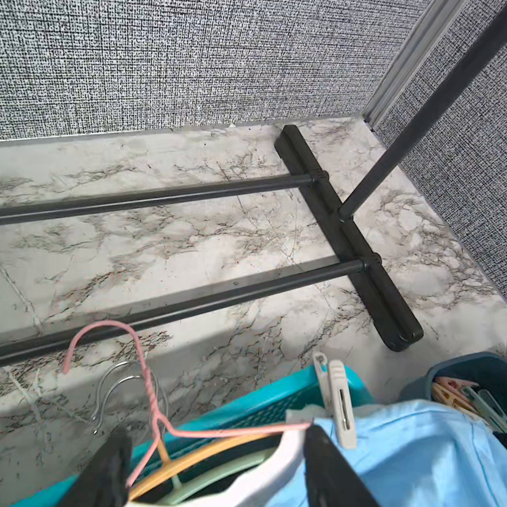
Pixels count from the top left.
Distance of the white clothespin from the gripper fingertips?
a. 0.178m
b. 0.105m
=> a
How far should you strafe to line up with the basket at pixel (294, 392)?
a. right: 0.070m
b. left: 0.070m
=> a
Compute the distance along the gripper's forward axis from the finger tips to the basket at pixel (294, 392).
a. 0.082m
b. 0.051m
c. 0.131m
=> c
